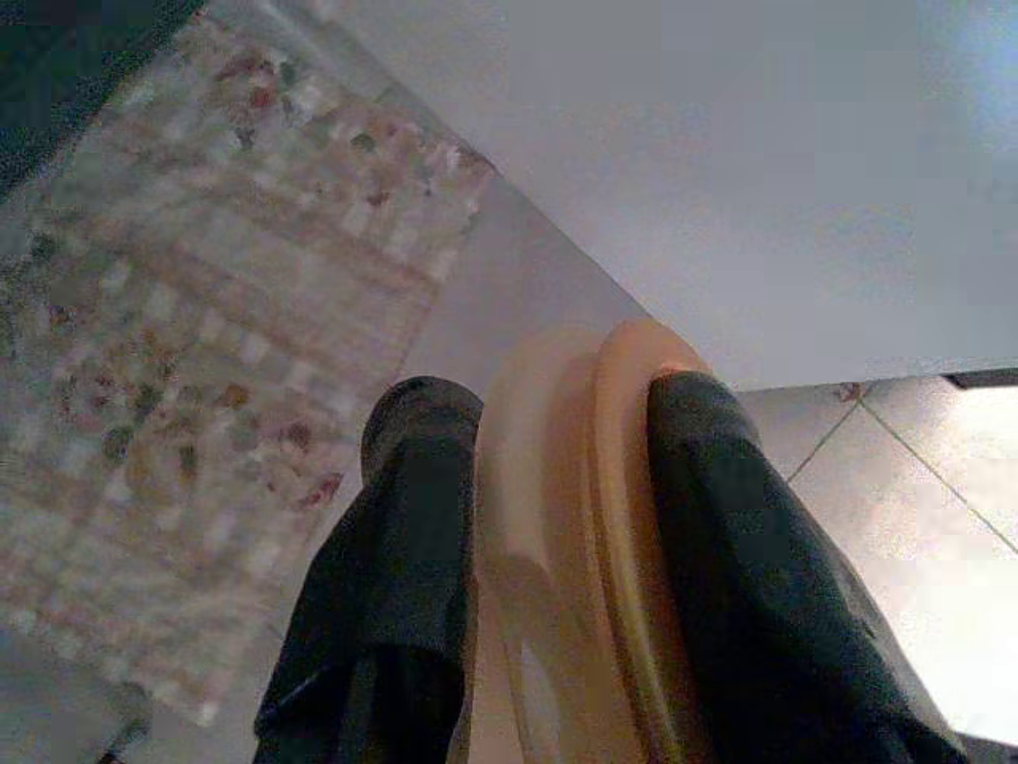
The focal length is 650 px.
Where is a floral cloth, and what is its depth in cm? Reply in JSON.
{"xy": [190, 287], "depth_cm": 64.2}
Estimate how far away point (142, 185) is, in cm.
64.2
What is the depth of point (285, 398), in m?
0.647
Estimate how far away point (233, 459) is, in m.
0.642
